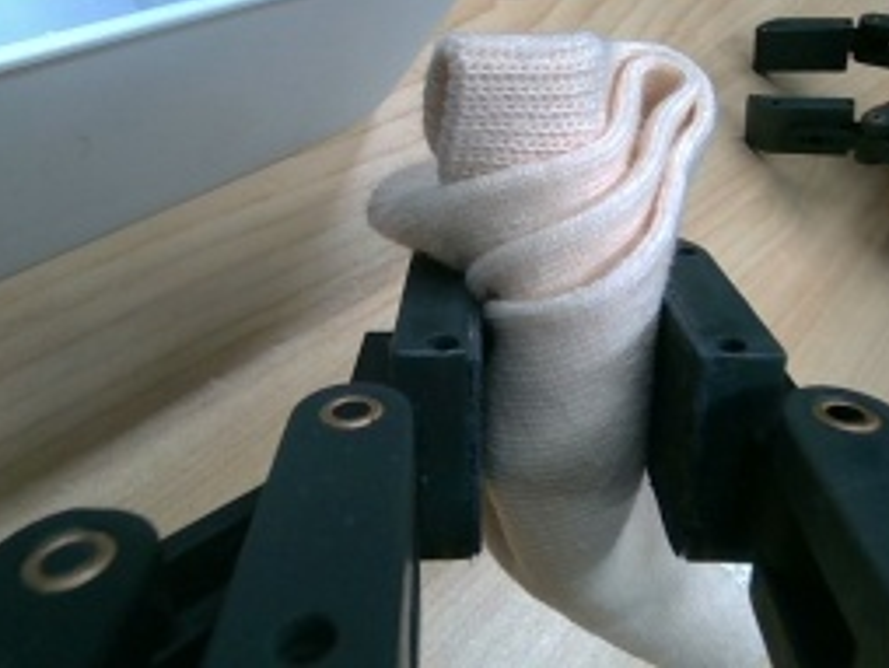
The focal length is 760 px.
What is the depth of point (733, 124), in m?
0.317
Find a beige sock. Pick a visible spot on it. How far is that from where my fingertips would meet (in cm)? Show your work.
Where the fingertips would meet: pixel (544, 299), depth ≈ 11.4 cm
Beige sock: pixel (565, 117), depth ≈ 8.3 cm
Ahead = object depth − fingertip depth = 8.3 − 11.4 = -3.1 cm
Right of the fingertips ≈ 0.0 cm
Down from the fingertips ≈ -2.2 cm
Distance = √(ahead² + right² + down²) = √((-3.1)² + 0.0² + (-2.2)²) = 3.8 cm
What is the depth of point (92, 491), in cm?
14.5
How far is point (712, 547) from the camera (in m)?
0.079
